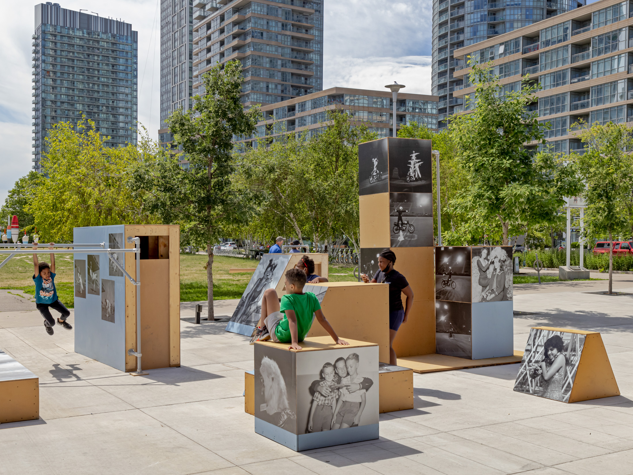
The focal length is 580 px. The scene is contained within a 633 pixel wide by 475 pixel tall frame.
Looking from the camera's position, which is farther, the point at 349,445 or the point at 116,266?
the point at 116,266

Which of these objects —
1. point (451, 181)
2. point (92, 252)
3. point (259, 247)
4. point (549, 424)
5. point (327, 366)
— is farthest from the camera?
point (259, 247)

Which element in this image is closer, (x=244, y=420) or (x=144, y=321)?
(x=244, y=420)

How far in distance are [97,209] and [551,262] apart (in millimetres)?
31826

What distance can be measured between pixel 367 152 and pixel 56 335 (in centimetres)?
822

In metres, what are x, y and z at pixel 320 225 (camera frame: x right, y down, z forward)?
(0.27, -0.81, 39.85)

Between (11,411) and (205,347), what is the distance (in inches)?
215

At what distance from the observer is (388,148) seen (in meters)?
10.3

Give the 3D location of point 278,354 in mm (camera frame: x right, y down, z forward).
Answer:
(-378, 1165, 5737)

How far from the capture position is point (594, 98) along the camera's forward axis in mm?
64243

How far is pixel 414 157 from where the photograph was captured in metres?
10.5

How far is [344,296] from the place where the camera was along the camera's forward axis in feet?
26.3

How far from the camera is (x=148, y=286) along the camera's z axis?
981cm

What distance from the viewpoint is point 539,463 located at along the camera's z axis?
5.37 m

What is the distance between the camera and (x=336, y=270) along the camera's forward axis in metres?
38.5

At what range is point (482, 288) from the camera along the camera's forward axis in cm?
1034

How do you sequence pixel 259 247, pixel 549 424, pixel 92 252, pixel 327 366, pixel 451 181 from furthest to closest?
pixel 259 247
pixel 451 181
pixel 92 252
pixel 549 424
pixel 327 366

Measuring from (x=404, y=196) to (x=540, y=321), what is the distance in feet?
25.5

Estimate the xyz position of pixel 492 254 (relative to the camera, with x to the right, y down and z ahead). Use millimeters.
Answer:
(3220, 309, 10580)

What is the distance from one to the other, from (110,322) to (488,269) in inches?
266

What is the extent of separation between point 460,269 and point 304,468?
613 centimetres

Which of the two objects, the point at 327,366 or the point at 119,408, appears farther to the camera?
the point at 119,408

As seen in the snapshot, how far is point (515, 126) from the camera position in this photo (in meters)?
16.8
